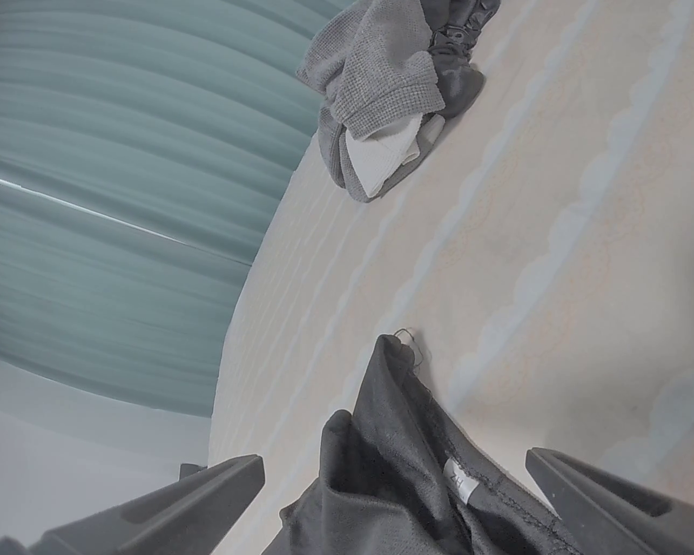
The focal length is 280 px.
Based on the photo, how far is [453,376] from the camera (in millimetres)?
131

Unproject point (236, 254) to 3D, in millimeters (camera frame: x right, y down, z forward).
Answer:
(-624, -137, 1566)

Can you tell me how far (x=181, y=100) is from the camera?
110.8 centimetres

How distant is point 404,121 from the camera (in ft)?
0.676

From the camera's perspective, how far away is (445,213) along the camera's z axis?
18.3 centimetres

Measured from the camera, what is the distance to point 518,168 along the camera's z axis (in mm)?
138

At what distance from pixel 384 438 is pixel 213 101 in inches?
59.37

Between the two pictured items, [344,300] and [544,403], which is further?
[344,300]

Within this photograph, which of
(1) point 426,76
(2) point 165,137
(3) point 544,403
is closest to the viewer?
(3) point 544,403

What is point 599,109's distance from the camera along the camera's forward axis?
0.324ft

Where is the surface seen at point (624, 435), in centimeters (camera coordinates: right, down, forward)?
(9.1, 5.0, 5.5)

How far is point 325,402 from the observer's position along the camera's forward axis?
0.239 meters

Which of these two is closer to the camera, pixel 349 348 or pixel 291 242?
pixel 349 348

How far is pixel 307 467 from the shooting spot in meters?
0.232

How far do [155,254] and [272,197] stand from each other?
74.1cm

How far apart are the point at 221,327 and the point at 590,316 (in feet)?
6.492

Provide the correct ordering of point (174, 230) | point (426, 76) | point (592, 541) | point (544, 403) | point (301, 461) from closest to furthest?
point (592, 541) < point (544, 403) < point (426, 76) < point (301, 461) < point (174, 230)

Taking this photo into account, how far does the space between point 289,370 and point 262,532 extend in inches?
9.33

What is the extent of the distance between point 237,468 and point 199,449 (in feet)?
8.829

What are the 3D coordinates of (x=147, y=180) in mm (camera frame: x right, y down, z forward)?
(-1004, -505, 1252)

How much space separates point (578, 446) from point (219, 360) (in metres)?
2.204

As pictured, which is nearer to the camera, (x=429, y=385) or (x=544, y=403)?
(x=544, y=403)

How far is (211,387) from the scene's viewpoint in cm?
206.7
